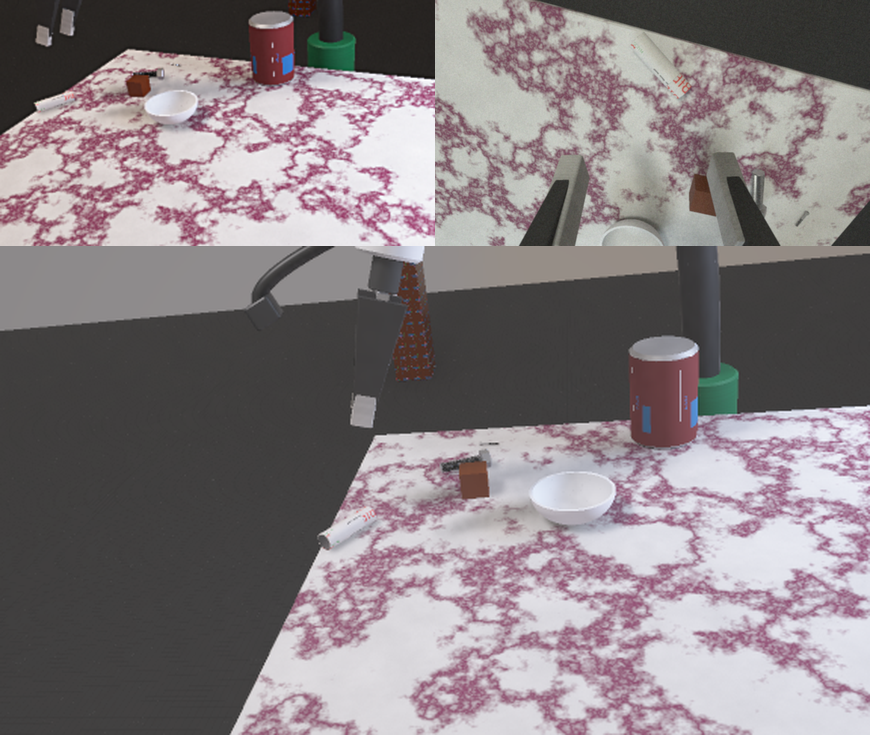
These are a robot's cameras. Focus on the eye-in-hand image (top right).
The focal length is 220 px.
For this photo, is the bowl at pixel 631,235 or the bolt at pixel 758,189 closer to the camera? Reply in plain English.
Measured from the camera, the closer of the bowl at pixel 631,235 and the bolt at pixel 758,189 is the bolt.
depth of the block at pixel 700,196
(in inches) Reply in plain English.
In camera coordinates, the block at pixel 700,196 has a depth of 9.2 inches.
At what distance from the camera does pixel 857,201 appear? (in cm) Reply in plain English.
Looking through the camera, pixel 857,201 is about 24.6 centimetres away.
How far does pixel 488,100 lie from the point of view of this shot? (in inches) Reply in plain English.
Pixel 488,100 has a depth from the camera of 10.1 inches.
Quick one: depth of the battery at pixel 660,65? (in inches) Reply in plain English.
The distance between the lens and the battery at pixel 660,65 is 7.8 inches.
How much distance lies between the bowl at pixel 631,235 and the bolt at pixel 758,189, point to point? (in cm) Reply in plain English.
In the real scene, the bowl at pixel 631,235 and the bolt at pixel 758,189 are separated by 17.6 centimetres, point to point.
